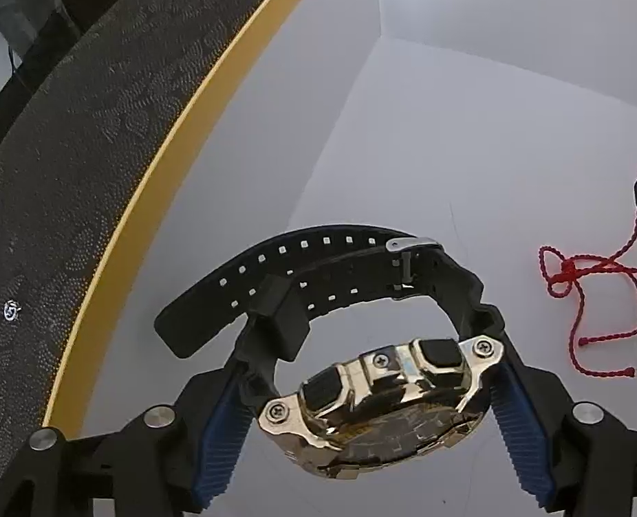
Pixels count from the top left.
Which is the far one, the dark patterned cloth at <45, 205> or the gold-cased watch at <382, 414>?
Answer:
the dark patterned cloth
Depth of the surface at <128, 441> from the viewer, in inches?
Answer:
approximately 2.8 in
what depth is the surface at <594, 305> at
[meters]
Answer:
approximately 0.172 m
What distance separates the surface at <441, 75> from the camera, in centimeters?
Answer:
approximately 22.7 cm
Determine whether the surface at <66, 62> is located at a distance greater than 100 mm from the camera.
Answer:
yes
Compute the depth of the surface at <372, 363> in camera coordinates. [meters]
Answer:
approximately 0.083 m
